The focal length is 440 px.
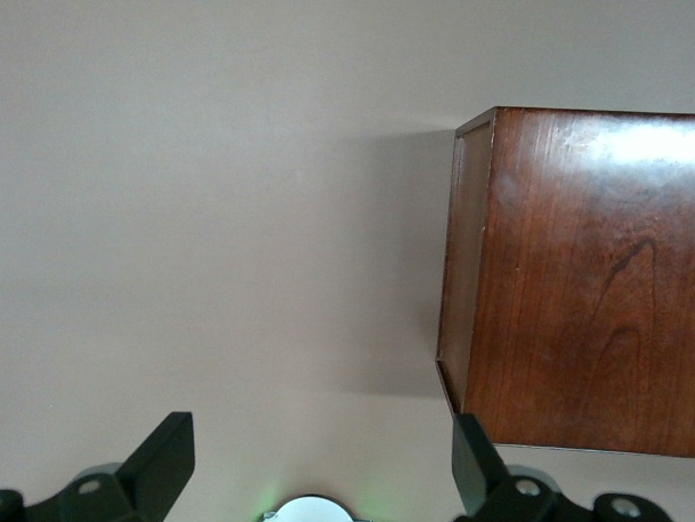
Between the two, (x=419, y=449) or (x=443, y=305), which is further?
(x=419, y=449)

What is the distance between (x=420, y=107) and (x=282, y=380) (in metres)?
0.457

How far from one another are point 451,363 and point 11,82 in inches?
28.68

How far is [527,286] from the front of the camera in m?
0.432

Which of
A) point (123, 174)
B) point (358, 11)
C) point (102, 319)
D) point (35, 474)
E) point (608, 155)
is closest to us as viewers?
point (608, 155)

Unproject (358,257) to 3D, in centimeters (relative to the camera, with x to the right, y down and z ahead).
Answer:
(1.7, -0.5, 65.3)

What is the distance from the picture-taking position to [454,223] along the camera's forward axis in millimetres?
589

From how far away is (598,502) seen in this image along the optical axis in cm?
10.1

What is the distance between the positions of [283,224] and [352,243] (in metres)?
0.104

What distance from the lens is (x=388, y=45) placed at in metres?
0.599

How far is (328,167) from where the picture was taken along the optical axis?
633 mm

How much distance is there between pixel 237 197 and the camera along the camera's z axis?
0.649 metres

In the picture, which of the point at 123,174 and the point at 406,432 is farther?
the point at 406,432

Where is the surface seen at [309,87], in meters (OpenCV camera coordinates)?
(-0.052, -0.239, 0.615)

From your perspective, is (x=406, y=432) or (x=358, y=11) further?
(x=406, y=432)

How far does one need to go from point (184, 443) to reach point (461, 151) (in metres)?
0.518

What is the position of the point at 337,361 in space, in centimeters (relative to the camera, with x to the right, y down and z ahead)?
(-1.6, 15.6, 68.5)

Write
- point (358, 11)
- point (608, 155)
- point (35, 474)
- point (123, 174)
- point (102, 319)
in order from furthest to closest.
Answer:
point (35, 474), point (102, 319), point (123, 174), point (358, 11), point (608, 155)

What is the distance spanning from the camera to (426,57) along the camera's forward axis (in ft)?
1.964

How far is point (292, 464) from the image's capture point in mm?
723

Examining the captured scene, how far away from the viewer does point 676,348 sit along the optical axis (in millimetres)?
433

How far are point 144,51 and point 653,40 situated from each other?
2.249ft

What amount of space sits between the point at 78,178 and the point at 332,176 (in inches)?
15.00
